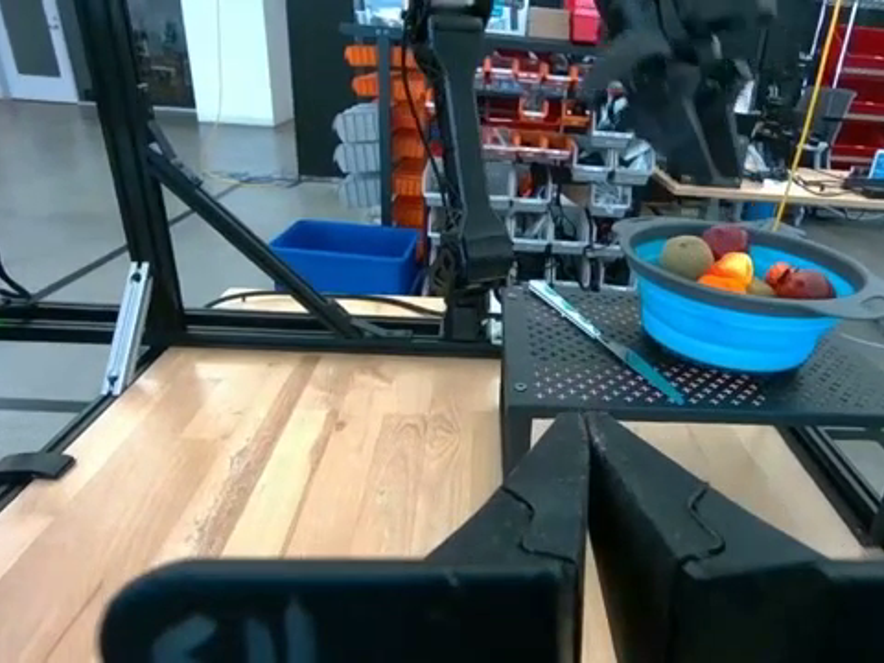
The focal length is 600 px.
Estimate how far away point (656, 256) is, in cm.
54.4
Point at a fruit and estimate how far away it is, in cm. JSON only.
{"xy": [686, 258], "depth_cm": 50.5}
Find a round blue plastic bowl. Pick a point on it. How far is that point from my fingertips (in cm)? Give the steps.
Where the fingertips would meet: pixel (580, 438), depth ≈ 10.9 cm
Round blue plastic bowl: pixel (743, 332), depth ≈ 43.3 cm
Forward = object depth - fingertip depth = 43.3 - 10.9 = 32.4 cm
Right of the fingertips ≈ 15.0 cm
Down from the fingertips ≈ -2.2 cm
Distance = √(forward² + right² + down²) = √(32.4² + 15.0² + (-2.2)²) = 35.8 cm
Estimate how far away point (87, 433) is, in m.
0.566
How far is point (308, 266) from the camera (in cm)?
230.3
